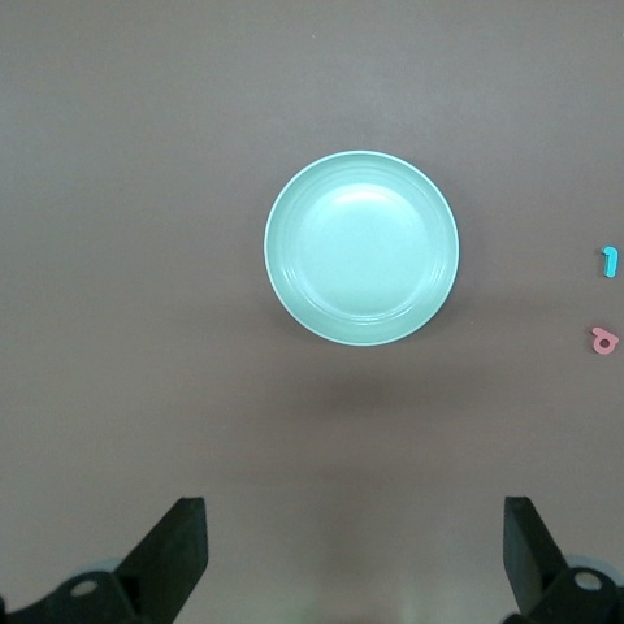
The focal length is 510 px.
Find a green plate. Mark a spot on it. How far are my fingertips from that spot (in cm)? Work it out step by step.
Where the fingertips would meet: at (357, 508), depth ~ 16.4 cm
Green plate: at (360, 243), depth ~ 53.0 cm
Forward = object depth - fingertip depth = 53.0 - 16.4 = 36.6 cm
Right of the fingertips ~ -1.9 cm
Down from the fingertips ~ -14.0 cm
Distance = sqrt(forward**2 + right**2 + down**2) = sqrt(36.6**2 + (-1.9)**2 + (-14.0)**2) = 39.2 cm
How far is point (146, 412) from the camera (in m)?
0.580
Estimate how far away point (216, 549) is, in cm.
62.2
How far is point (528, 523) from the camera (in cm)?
13.0
